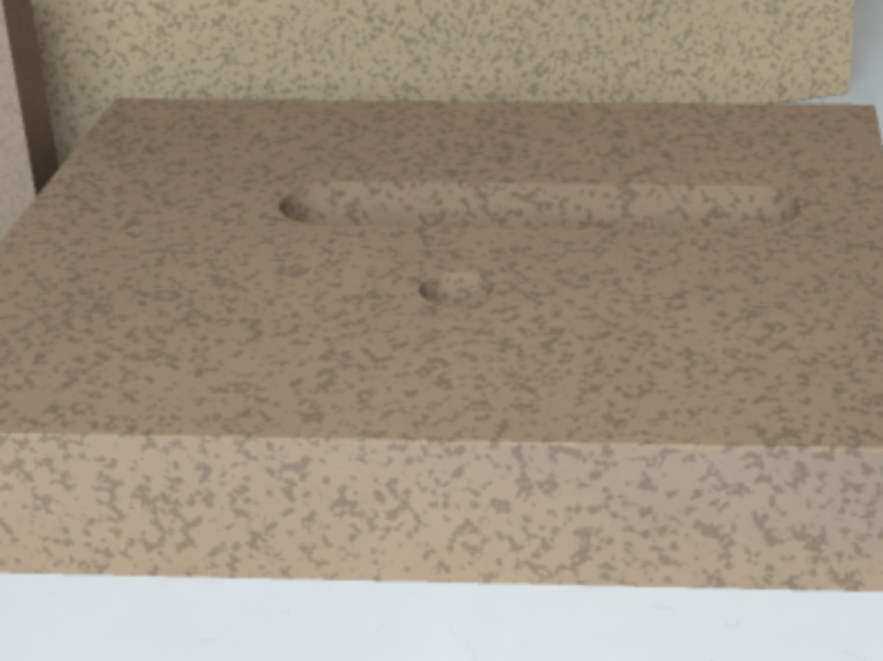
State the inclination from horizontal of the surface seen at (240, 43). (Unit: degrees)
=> 90°
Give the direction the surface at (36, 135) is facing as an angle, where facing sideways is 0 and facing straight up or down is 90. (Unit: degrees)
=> 1°
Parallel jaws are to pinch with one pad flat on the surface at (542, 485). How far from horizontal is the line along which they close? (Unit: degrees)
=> 0°
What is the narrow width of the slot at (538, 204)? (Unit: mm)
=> 23 millimetres
